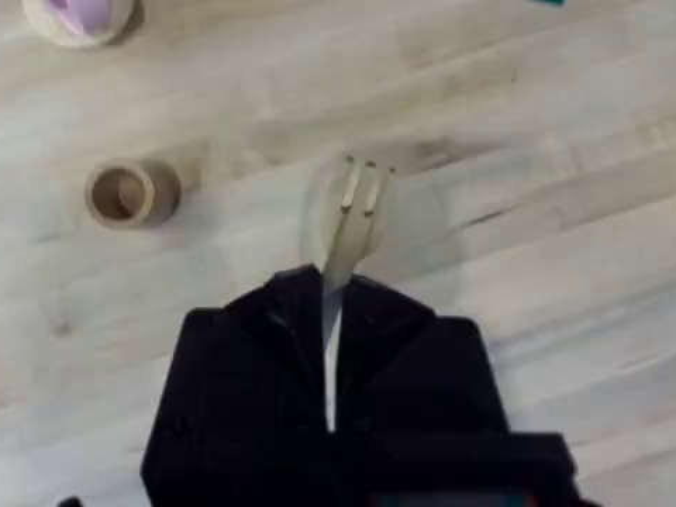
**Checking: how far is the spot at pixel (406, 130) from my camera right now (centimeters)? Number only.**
47.7

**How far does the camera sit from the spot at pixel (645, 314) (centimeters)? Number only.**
49.1

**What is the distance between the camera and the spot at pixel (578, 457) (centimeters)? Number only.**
49.2

